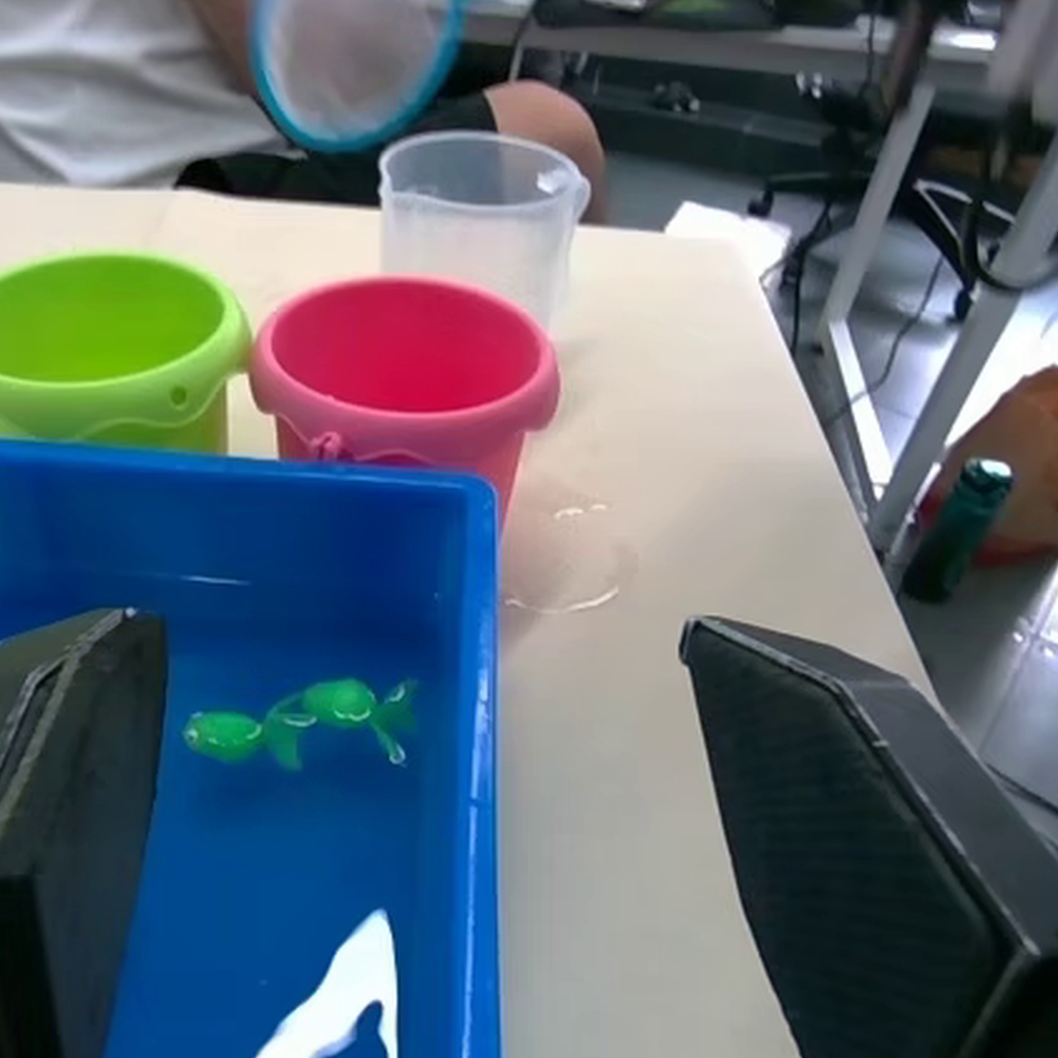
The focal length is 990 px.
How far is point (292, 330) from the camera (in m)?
0.398
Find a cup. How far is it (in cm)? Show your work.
Position in the image: (478, 217)
Edge pixels: (380, 179), (568, 244)
Span in pixels = sqrt((568 - 380)^2 + (244 - 179)^2) = 199 px
Real span: about 10.1 cm
Distance = focal length * real span / span in pixels = 990 * 10.1 / 199 = 50.2 cm
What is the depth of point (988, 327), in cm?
132.5
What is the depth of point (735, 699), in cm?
9.0
